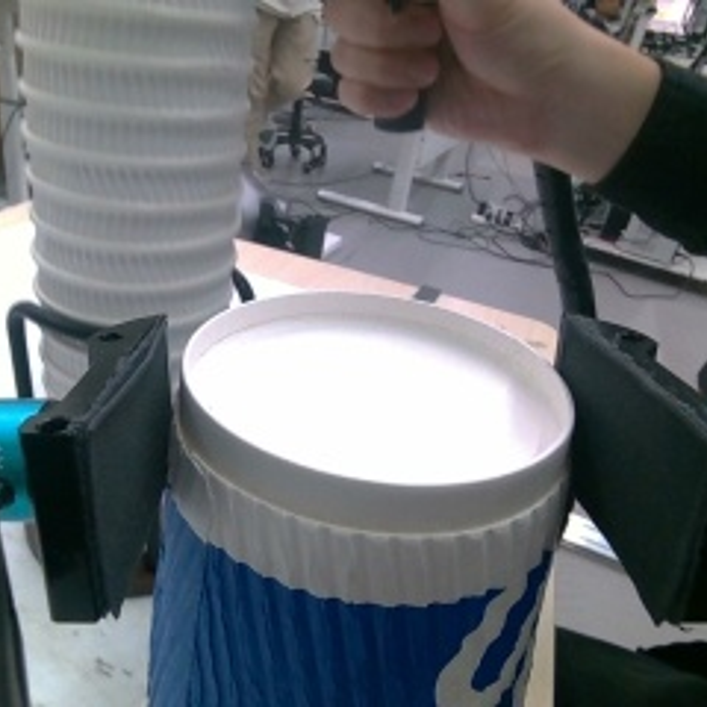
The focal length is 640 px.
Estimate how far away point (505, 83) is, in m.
0.27
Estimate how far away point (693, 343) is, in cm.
220.3
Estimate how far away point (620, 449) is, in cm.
8.7
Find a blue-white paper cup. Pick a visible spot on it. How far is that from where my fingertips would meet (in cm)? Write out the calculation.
Where the fingertips would meet: pixel (361, 395), depth ~ 11.4 cm
Blue-white paper cup: pixel (363, 502), depth ~ 7.5 cm
Forward = object depth - fingertip depth = 7.5 - 11.4 = -3.9 cm
Right of the fingertips ~ -0.3 cm
Down from the fingertips ~ 1.0 cm
Straight-line distance = sqrt(forward**2 + right**2 + down**2) = sqrt((-3.9)**2 + (-0.3)**2 + 1.0**2) = 4.0 cm
